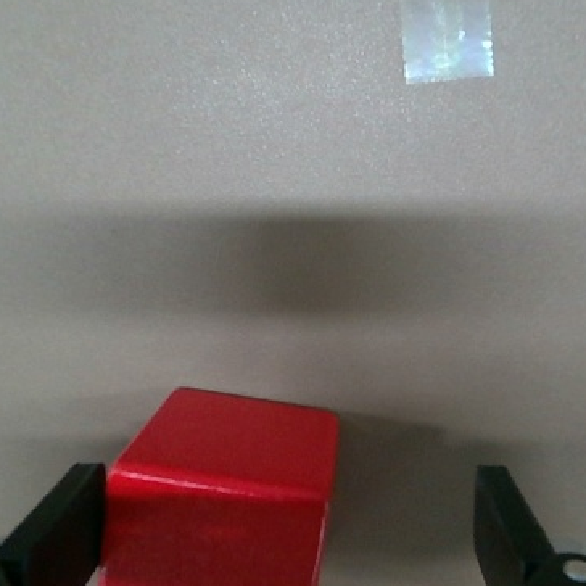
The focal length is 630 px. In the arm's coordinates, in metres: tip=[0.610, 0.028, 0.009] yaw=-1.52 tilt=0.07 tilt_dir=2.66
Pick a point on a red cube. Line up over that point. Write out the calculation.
Red cube: pixel (226, 507)
Going straight down, the gripper lands at: (292, 479)
Error right in the image: about -0.012 m
Error up in the image: about 0.008 m (measured parallel to the ground, though from here the point appears below the landing spot)
Image right, in the arm's axes = (cos(yaw), sin(yaw)) = (cos(-1.52), sin(-1.52)) = (0.051, -0.999)
Image up, in the arm's axes = (-sin(yaw), cos(yaw)) = (0.999, 0.051)
Move = error right * image right + error up * image up = -0.012 * (0.051, -0.999) + 0.008 * (0.999, 0.051) = (0.007, 0.012) m
Goal = tip + move = (0.610, 0.028) + (0.007, 0.012) = (0.617, 0.040) m
Distance to move = sqrt(0.007^2 + 0.012^2) = 0.014 m
Lined up before the move (within 0.02 m)? 0.014 < 0.02, so yes
